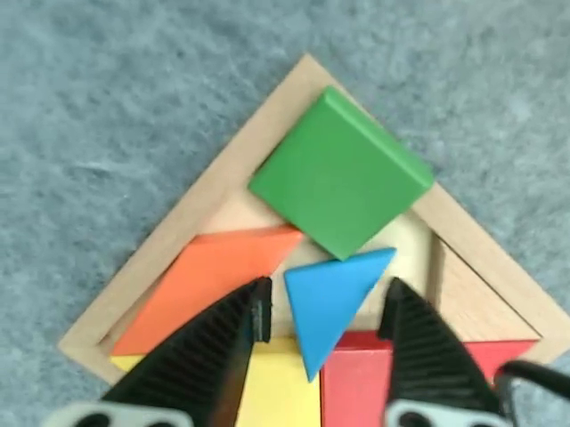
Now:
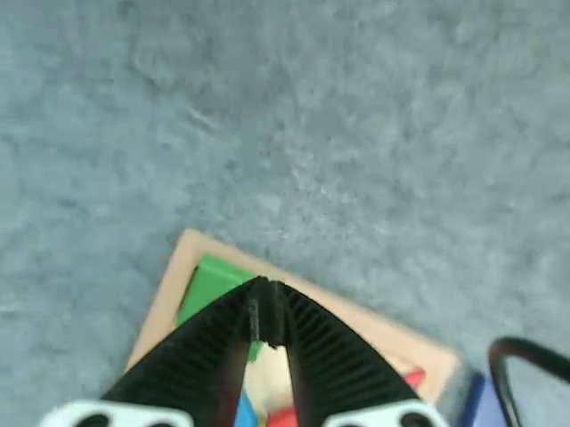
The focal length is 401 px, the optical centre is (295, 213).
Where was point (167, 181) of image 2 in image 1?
[386, 32]
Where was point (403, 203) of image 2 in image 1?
out of view
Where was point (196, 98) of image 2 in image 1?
out of view
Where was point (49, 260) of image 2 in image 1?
[173, 108]
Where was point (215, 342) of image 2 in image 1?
on the gripper
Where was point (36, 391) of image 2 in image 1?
[108, 282]
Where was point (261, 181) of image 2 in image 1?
[520, 73]
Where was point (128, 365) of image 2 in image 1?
[252, 278]
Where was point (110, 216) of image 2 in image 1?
[283, 66]
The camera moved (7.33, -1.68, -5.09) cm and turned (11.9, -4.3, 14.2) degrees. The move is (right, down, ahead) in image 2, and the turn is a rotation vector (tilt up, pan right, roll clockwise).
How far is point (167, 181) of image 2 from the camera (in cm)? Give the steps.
Match in image 1: (386, 32)
Lens distortion: small
With the camera's turn undone = (386, 32) rotated by (-11.9, 4.3, -14.2) degrees = (375, 103)
Shift in x = 375 - 167 = 208 px
Pixels from centre = 375 - 295 = 80 px
Depth = (focal length * move right - pixels from centre * move ahead) / shift = (401 * 7.33 - 80 * (-5.09)) / 208 = (2939.33 - (-407.2)) / 208 = 3346.53 / 208 = 16.1 cm
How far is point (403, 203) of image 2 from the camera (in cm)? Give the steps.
Match in image 1: out of view, so can't triangulate
Estimated depth ~ 16.1 cm
